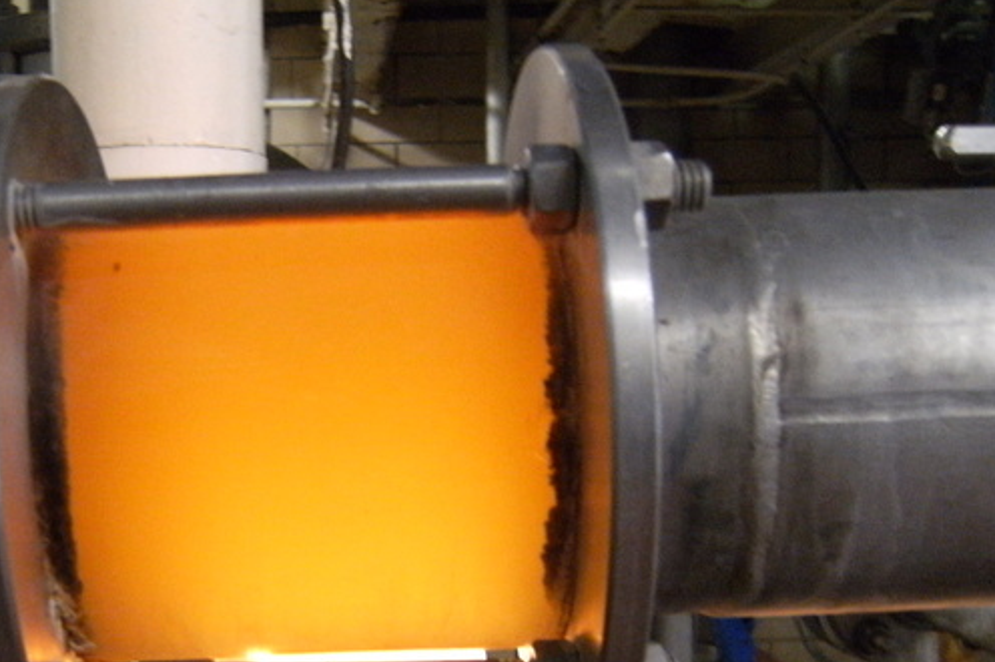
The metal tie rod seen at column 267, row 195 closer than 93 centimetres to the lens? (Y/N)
Y
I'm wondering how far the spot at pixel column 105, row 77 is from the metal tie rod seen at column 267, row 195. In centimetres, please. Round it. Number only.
28
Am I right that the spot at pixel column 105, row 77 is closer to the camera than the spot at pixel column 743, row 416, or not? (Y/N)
N
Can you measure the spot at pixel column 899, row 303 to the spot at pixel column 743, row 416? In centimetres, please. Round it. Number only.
6
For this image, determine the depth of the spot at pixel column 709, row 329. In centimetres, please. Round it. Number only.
51
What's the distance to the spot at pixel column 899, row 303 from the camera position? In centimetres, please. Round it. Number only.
51
